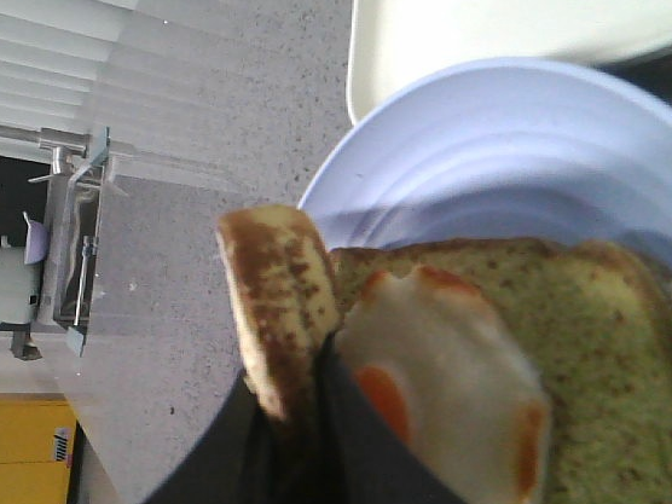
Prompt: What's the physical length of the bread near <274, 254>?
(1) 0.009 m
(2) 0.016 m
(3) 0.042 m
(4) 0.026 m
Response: 3

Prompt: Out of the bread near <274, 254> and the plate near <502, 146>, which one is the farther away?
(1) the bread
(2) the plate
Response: 2

